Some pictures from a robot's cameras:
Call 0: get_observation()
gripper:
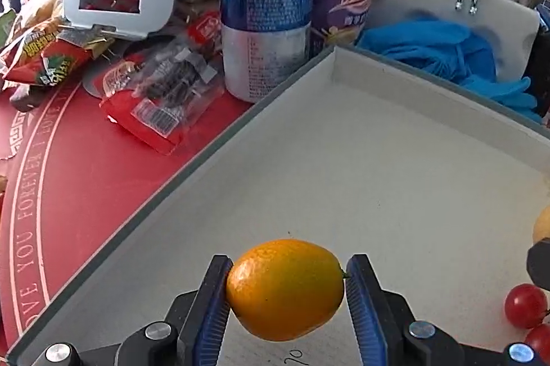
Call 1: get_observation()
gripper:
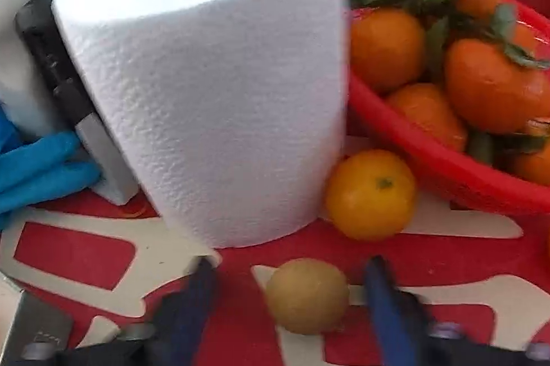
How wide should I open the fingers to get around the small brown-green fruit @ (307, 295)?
Approx. 1.1in
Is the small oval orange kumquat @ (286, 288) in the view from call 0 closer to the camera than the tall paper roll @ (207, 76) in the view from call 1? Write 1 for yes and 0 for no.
0
